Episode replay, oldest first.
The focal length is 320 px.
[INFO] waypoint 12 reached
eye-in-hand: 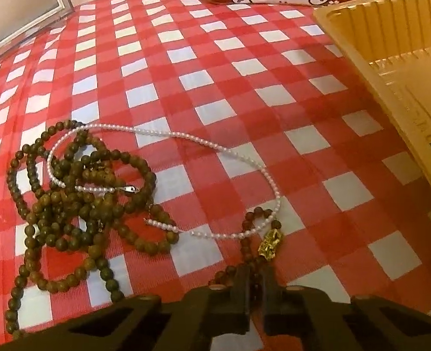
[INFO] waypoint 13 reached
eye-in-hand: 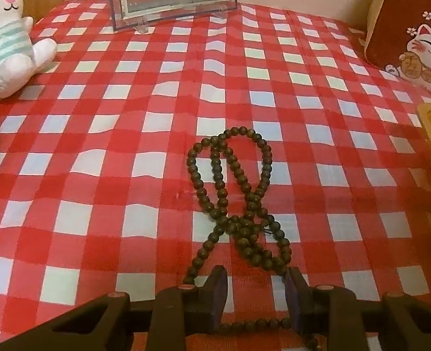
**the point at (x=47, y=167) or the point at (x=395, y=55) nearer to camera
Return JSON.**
{"result": "point at (x=47, y=167)"}

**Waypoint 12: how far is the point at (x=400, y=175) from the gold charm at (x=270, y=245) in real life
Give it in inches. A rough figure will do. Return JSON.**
{"result_in": 5}

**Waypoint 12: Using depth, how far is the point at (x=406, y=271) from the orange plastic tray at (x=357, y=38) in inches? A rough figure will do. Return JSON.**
{"result_in": 9}

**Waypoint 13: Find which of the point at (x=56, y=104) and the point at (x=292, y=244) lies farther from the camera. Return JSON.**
{"result": "point at (x=56, y=104)"}

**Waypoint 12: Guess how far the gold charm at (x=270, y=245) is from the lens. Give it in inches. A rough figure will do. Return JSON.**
{"result_in": 7}

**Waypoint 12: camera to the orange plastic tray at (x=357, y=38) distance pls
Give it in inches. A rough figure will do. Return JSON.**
{"result_in": 11}

